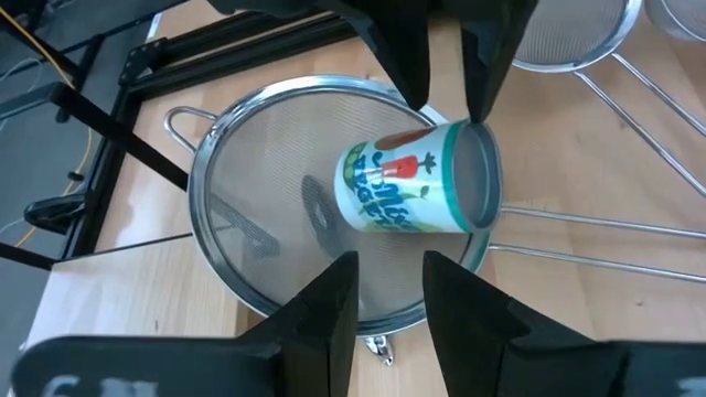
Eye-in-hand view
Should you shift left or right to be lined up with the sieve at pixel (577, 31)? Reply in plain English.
Right, judging by the image.
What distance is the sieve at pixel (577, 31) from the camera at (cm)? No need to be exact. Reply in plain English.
About 25cm from the camera.
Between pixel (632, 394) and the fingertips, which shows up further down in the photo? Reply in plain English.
In the photo, pixel (632, 394) appears further down.
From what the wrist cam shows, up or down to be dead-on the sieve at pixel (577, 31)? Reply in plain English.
Up from the camera's view.
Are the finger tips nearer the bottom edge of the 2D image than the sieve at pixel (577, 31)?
Yes.
